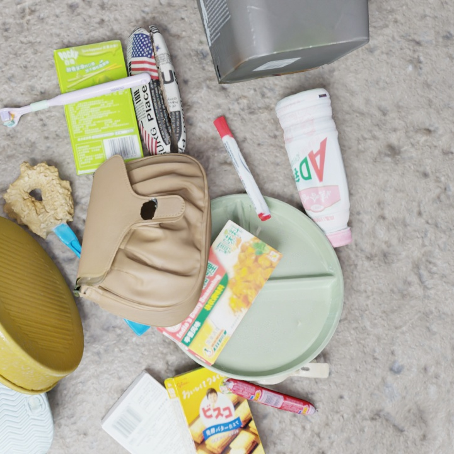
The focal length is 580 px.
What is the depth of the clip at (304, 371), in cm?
73.3
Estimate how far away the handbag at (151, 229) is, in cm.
65.6
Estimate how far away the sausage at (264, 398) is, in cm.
70.7
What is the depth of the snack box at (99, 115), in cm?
72.1
